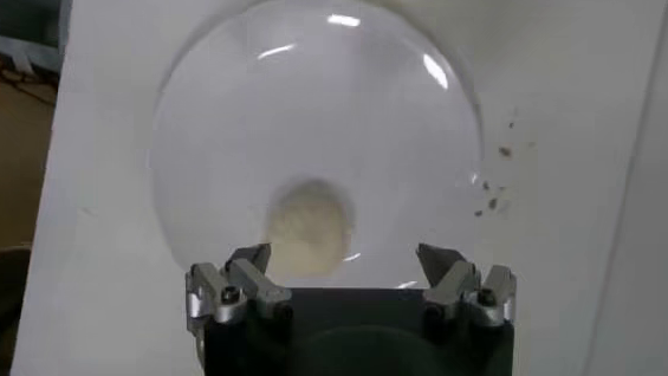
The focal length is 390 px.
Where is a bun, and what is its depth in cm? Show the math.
Pixel: (310, 228)
Opposite edges: (304, 184), (311, 276)
Apparent size = √((311 − 304)² + (276 − 184)²) = 92 px
True size ≈ 9.3 cm
Depth = focal length × true size ÷ apparent size = 390 × 9.3 ÷ 92 = 39.4 cm
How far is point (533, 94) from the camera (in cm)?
40.7
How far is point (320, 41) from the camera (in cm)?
36.7
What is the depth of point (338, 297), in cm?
15.9
